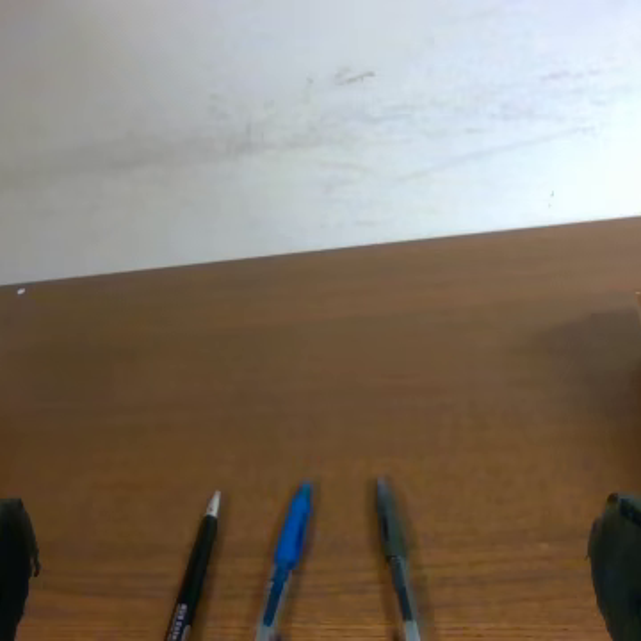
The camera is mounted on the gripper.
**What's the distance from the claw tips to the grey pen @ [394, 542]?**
20.1 centimeters

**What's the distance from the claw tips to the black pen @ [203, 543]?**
22.8 centimeters

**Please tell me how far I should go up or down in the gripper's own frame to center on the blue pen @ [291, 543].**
15.3 centimeters down

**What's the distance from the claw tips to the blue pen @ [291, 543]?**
20.6 centimeters

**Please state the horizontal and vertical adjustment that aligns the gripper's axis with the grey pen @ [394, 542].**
3.5 centimeters right; 14.6 centimeters down

